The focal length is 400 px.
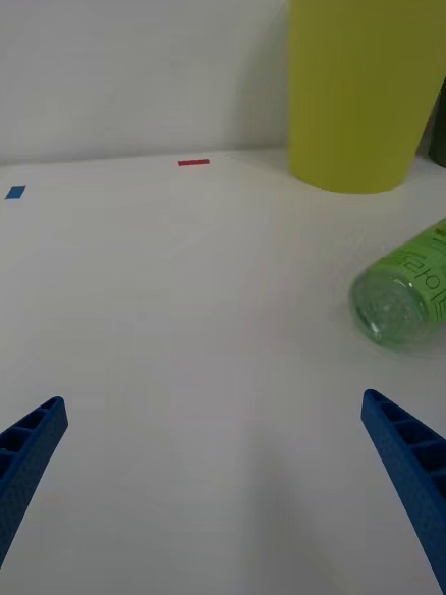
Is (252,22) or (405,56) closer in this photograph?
(405,56)

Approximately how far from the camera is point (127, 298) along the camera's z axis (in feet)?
1.13

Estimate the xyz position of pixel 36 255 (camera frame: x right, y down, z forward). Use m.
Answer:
(-0.188, -0.043, 0.399)

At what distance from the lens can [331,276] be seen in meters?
0.36

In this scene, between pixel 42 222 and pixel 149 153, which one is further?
pixel 149 153

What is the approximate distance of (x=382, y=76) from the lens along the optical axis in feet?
1.33

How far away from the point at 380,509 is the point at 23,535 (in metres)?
0.18

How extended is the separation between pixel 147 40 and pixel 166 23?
0.03 meters

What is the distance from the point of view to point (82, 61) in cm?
52.1

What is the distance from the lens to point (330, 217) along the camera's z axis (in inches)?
17.73

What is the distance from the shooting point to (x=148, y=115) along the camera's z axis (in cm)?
57.5

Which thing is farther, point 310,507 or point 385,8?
point 385,8

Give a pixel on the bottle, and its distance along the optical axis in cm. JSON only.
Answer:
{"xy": [412, 294], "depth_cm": 26.0}

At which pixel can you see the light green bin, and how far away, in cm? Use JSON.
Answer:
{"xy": [368, 75], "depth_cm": 40.9}

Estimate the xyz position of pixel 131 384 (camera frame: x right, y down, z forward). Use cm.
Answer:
(-6.2, 6.0, 27.4)

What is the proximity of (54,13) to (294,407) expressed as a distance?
1.788 ft

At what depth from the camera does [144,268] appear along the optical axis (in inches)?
14.90

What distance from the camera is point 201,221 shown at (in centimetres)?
44.8

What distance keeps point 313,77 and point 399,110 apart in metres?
0.10
